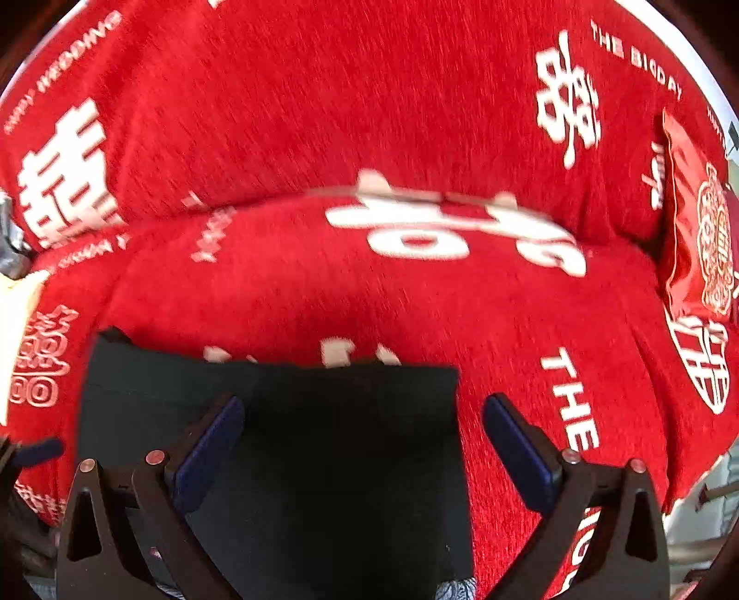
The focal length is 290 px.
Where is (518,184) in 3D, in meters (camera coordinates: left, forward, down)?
(-0.215, 0.322, -0.180)

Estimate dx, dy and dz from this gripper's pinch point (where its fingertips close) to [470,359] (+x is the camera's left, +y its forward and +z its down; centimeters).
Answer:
(-8.9, 9.6, 0.1)

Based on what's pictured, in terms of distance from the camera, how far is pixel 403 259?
30.2cm

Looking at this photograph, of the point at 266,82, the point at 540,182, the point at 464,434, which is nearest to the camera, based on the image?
the point at 464,434

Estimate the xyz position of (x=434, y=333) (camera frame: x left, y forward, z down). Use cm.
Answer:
(-6.1, 24.0, 1.5)

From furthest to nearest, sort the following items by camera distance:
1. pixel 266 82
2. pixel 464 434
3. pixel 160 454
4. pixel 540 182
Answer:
pixel 540 182, pixel 266 82, pixel 464 434, pixel 160 454

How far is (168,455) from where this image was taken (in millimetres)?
64

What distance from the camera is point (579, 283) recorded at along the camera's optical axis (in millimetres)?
294

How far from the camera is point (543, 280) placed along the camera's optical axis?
291 mm

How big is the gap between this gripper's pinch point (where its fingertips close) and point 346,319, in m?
0.124

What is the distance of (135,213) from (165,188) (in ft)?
0.338

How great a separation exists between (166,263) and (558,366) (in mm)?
465

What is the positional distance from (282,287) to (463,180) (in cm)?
26.5

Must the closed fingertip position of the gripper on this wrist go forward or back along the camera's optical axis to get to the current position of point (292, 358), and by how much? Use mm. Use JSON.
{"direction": "forward", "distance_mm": 94}

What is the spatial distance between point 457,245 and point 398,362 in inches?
7.04

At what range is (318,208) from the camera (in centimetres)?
34.6

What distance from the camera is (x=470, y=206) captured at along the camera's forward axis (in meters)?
0.379

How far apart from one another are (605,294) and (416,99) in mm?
352

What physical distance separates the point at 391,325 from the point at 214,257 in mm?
227

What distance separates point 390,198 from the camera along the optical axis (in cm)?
36.3

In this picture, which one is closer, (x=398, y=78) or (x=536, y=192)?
(x=398, y=78)

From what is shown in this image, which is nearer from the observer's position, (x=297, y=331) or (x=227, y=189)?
(x=297, y=331)

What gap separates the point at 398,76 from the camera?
228 mm

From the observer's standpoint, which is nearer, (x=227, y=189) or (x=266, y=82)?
(x=266, y=82)

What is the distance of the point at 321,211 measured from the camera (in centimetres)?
34.5

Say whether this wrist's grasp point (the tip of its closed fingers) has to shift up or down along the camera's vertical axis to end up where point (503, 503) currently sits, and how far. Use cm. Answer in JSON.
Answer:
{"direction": "down", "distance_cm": 10.1}

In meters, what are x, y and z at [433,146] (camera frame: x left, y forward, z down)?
(-0.083, 0.289, -0.201)
